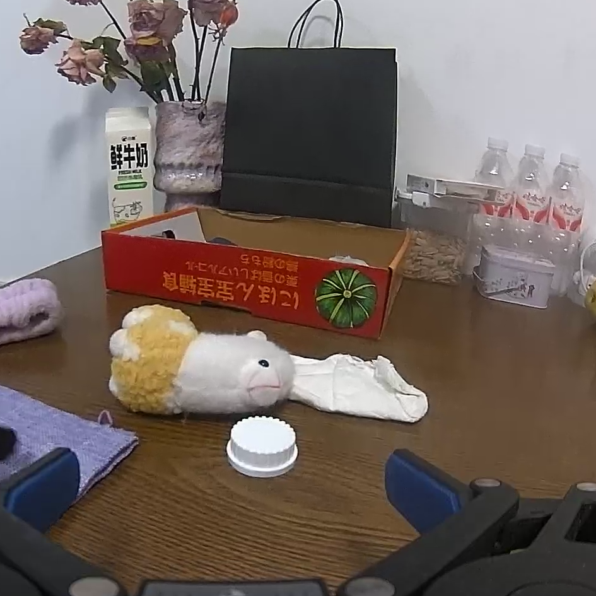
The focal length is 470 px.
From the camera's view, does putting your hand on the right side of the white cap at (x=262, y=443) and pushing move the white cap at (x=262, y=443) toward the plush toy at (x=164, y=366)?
yes
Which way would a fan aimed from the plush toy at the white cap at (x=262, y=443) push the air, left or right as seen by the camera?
right
